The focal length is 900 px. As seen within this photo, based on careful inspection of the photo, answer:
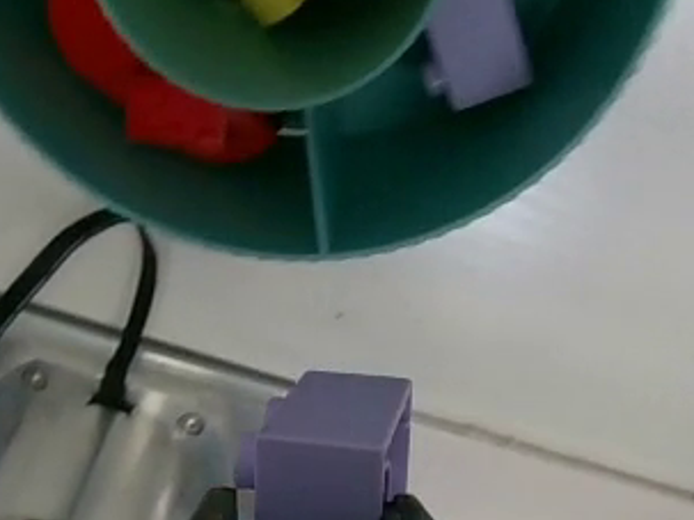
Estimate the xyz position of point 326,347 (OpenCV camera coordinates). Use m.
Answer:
(-0.008, 0.032, 0.325)

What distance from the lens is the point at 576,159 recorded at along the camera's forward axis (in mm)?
287

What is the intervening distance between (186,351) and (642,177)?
0.553 ft

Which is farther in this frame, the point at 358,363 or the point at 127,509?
the point at 358,363

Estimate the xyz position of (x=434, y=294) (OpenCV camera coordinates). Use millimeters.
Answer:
(30, 12, 312)

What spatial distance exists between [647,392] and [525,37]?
0.508 feet

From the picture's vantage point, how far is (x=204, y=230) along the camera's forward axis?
0.205 metres

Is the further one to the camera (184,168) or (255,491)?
(184,168)

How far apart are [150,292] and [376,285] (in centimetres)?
7.8

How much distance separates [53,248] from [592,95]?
0.156 metres

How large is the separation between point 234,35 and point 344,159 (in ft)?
0.201

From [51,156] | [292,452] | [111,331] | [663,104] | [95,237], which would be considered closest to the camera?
[292,452]

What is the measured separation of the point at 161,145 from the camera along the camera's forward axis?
22.3 cm

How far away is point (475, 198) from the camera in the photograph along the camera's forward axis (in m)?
0.199

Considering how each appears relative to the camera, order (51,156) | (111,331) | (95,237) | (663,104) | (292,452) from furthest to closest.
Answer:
(111,331) > (95,237) > (663,104) > (51,156) > (292,452)

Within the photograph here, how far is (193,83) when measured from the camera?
16.1 cm

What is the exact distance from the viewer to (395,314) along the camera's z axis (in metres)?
0.317

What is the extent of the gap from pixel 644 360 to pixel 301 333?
123 millimetres

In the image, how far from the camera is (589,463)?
1.130 ft

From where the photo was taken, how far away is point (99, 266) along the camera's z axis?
0.315 m

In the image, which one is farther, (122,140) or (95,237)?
(95,237)

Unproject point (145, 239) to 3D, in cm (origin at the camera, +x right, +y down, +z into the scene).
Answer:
(-6.8, -0.6, 30.7)

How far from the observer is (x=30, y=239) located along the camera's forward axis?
1.021 ft
